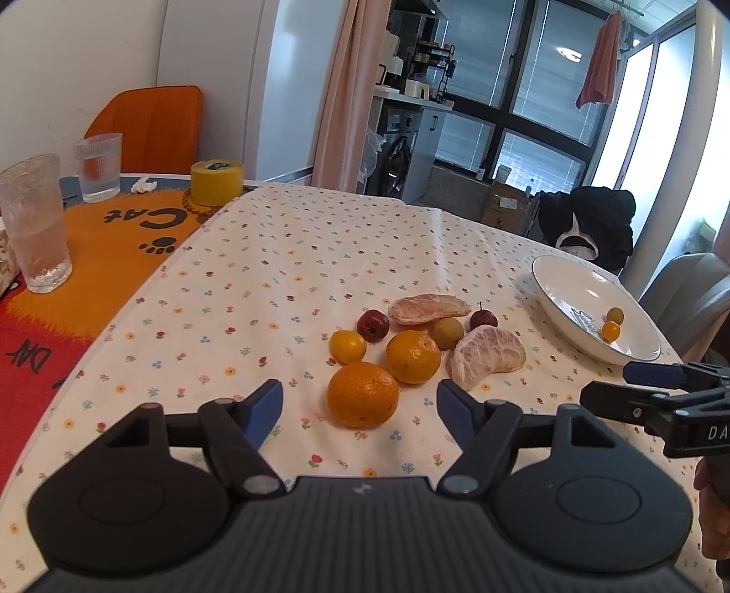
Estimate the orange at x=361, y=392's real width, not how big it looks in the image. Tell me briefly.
Probably around 4.3 cm.
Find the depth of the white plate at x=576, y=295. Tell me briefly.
About 40.0 cm from the camera.
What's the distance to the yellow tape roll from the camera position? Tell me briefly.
Close to 41.4 cm.
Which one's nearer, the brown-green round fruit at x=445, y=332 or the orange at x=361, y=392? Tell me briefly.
Should be the orange.
